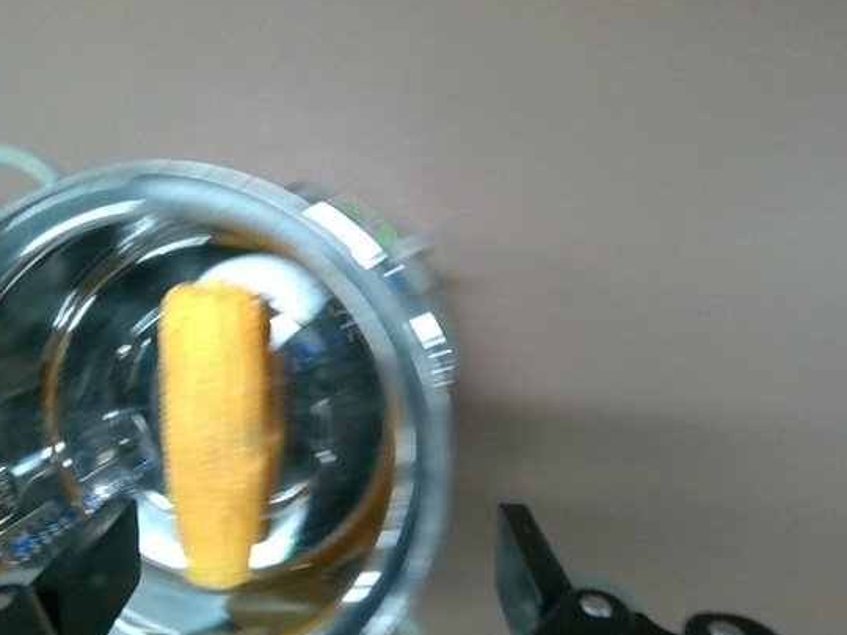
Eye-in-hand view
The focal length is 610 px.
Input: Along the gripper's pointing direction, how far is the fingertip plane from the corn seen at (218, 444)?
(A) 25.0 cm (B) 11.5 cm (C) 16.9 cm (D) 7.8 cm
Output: B
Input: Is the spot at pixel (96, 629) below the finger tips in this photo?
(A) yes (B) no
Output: A
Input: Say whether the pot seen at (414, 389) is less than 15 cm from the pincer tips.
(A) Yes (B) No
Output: A
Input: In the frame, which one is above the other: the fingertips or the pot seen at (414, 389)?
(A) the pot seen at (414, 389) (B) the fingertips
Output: A
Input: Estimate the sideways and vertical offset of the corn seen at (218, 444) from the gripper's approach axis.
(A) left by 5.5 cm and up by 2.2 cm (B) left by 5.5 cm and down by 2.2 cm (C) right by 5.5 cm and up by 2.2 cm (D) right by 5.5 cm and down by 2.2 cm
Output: B
